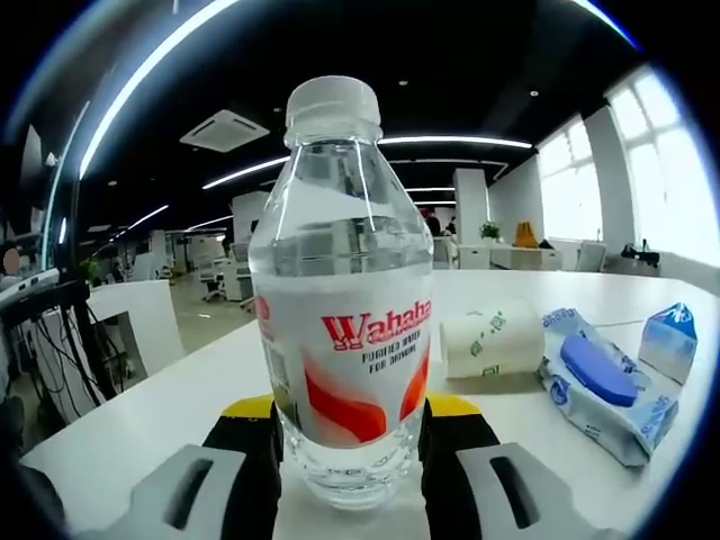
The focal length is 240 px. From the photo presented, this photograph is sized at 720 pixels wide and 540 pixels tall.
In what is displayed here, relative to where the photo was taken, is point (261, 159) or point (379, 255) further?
point (261, 159)

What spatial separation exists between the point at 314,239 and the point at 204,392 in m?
0.209

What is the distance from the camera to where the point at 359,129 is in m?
0.068

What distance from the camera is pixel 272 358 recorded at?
0.071m

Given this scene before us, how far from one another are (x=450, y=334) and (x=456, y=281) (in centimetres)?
47.9

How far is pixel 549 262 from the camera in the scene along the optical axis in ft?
8.256

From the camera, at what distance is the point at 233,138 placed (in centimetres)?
292.8

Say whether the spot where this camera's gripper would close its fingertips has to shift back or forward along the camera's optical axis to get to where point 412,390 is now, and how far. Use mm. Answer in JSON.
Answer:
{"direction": "back", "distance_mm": 51}

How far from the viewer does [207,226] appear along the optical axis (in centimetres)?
516.6

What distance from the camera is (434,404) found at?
9.0 centimetres

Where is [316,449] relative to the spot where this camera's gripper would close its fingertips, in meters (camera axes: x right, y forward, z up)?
(-0.012, -0.051, -0.011)

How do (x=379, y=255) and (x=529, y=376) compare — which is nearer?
(x=379, y=255)

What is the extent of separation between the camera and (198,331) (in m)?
2.498

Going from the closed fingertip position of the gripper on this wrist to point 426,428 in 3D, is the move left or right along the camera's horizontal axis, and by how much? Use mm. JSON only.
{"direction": "right", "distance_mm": 30}

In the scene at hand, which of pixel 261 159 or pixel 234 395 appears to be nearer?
pixel 234 395

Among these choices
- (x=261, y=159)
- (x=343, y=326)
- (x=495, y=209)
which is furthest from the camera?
(x=495, y=209)

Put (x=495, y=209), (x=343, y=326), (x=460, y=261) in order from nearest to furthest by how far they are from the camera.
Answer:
1. (x=343, y=326)
2. (x=460, y=261)
3. (x=495, y=209)

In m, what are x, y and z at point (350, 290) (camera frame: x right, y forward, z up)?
(-0.002, 0.060, -0.001)

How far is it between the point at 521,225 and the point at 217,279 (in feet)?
18.681

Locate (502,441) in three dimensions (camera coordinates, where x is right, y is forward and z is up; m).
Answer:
(0.094, 0.108, -0.100)

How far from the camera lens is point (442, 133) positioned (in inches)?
136.60

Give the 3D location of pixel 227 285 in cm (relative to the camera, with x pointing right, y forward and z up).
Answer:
(-229.8, 382.7, 1.0)

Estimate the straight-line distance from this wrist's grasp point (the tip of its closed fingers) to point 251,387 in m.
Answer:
0.125

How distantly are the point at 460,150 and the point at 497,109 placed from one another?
1.573 m

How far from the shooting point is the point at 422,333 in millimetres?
72

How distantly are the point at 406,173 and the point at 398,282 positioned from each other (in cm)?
604.4

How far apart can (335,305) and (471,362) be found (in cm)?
15.3
